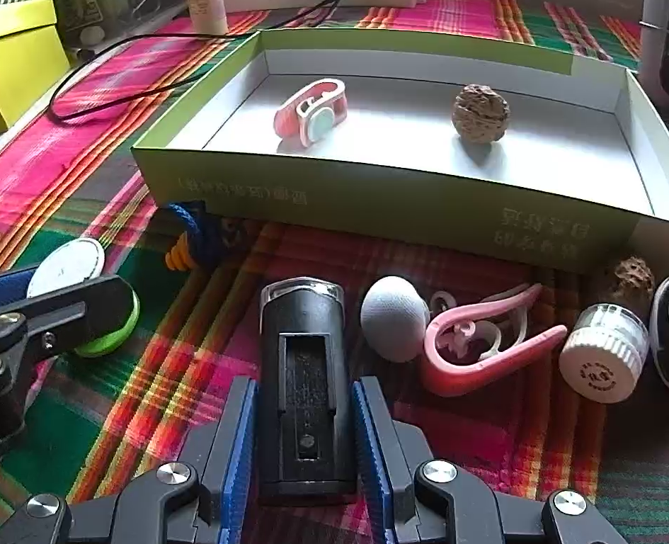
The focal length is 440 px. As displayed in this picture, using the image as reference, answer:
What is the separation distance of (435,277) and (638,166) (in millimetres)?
146

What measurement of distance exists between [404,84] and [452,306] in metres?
0.174

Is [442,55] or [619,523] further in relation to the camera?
[442,55]

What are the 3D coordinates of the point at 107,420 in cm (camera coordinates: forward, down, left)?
(12.9, 5.1, 7.7)

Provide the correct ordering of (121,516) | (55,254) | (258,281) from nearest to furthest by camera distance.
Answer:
(121,516), (55,254), (258,281)

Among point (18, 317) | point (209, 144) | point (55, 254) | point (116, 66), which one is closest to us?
point (18, 317)

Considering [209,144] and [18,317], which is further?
[209,144]

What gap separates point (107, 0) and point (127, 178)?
40.2cm

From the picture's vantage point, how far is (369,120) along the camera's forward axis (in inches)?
9.04

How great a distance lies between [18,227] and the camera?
208 mm

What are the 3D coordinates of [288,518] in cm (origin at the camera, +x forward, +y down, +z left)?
(10.7, 6.8, 1.2)

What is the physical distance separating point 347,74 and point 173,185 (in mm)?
151

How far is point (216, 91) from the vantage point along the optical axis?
0.226m

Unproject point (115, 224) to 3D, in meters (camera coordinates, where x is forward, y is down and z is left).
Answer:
(0.196, -0.024, 0.108)

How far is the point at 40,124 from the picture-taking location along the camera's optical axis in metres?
0.300

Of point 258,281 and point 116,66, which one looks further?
point 116,66

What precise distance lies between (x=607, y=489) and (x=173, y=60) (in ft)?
1.363

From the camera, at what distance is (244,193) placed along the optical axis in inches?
6.82

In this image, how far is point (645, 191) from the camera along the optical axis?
17.9 cm

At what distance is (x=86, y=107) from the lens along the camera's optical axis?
0.299 meters

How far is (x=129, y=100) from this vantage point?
0.915 ft

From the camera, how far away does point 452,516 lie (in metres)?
0.066

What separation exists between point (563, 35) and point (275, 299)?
398 millimetres
